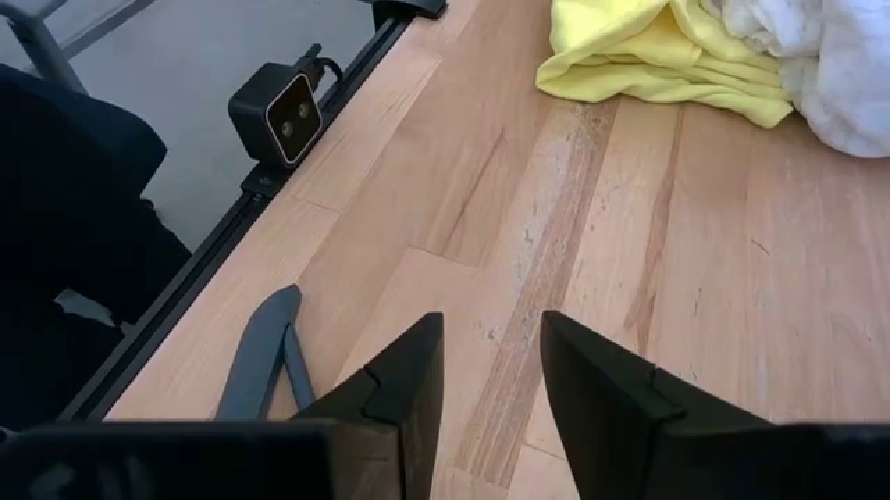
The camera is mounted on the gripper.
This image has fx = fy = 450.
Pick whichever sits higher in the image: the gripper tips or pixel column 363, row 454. In the image, the gripper tips appear higher than pixel column 363, row 454.
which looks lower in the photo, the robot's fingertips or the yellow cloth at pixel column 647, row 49 In the photo, the robot's fingertips appear lower than the yellow cloth at pixel column 647, row 49.
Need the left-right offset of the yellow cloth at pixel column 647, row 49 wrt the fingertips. The lateral move that lines the hand up with the yellow cloth at pixel column 647, row 49 is 13.0 centimetres to the right.
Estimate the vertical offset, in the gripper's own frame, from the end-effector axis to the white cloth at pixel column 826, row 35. In the gripper's frame, the white cloth at pixel column 826, row 35 sits relative to its pointing line, up or down, at 8.5 centimetres up.
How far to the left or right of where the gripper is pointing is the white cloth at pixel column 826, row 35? The side-to-side move that centers the gripper on the white cloth at pixel column 826, row 35 is 22.3 centimetres to the right.
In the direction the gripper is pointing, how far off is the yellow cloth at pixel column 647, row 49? To be level with the yellow cloth at pixel column 647, row 49, the gripper must still advance 24.9 centimetres.
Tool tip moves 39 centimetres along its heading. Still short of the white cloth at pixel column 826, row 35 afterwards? no
